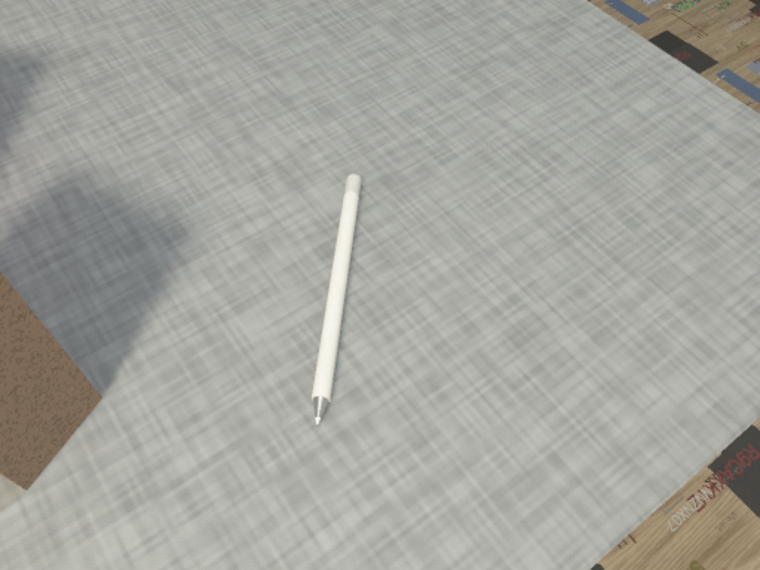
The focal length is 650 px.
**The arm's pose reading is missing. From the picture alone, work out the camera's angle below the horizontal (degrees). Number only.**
56

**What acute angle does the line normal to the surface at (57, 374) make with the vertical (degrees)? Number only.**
90

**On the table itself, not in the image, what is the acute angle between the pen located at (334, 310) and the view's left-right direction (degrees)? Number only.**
85

